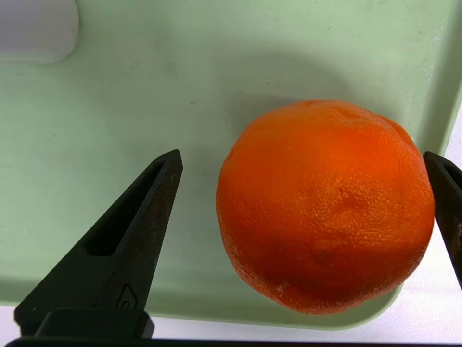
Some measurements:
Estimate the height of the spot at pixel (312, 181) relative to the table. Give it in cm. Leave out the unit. 6.9
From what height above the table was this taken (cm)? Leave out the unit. 14.4
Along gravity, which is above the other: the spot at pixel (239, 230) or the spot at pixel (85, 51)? spot at pixel (239, 230)
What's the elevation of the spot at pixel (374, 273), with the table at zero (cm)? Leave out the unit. 7.4
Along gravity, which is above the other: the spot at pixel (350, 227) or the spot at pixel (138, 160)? spot at pixel (350, 227)
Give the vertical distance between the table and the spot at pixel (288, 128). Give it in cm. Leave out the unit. 5.7
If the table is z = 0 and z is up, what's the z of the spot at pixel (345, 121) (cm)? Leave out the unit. 5.7
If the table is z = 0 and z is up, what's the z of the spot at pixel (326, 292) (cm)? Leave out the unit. 7.4
